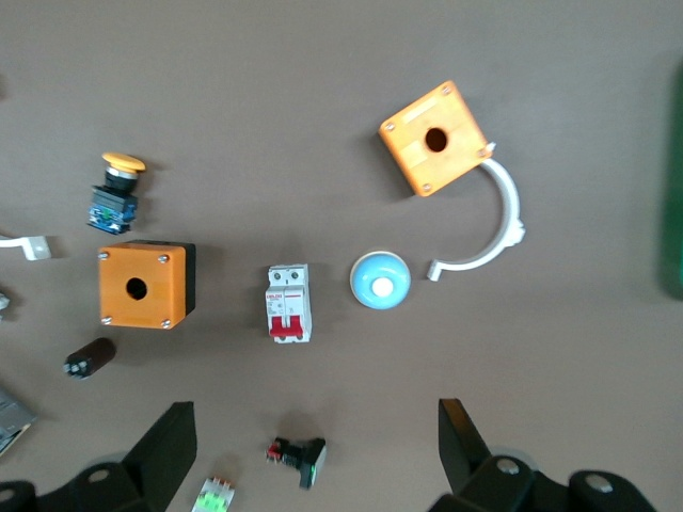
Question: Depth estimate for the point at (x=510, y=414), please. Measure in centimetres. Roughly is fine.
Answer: about 48 centimetres

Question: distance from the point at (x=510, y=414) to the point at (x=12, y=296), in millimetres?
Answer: about 589 millimetres

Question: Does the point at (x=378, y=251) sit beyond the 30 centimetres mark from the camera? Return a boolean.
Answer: true

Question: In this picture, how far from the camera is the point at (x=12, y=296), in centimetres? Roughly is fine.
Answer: about 46 centimetres

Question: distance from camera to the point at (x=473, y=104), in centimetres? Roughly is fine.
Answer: about 42 centimetres

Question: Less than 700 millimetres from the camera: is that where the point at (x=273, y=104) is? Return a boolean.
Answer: true

